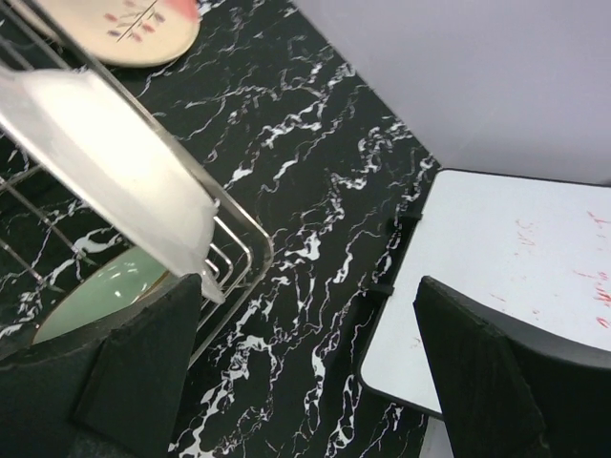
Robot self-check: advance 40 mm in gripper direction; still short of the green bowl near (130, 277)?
yes
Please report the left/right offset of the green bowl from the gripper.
137 mm to the left
